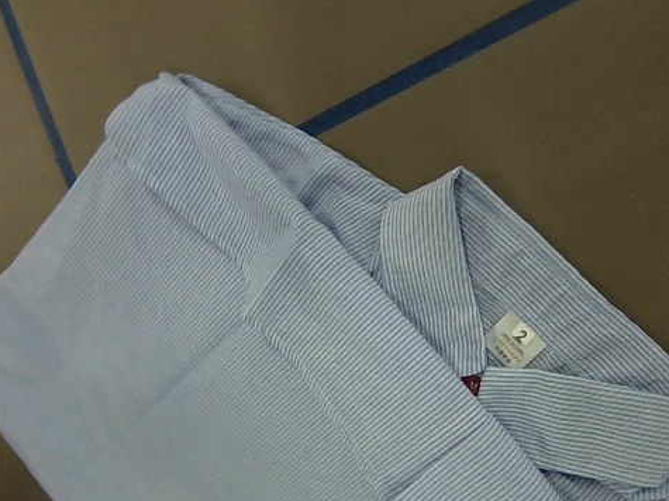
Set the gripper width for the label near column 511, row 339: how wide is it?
Roughly 2.4 centimeters.
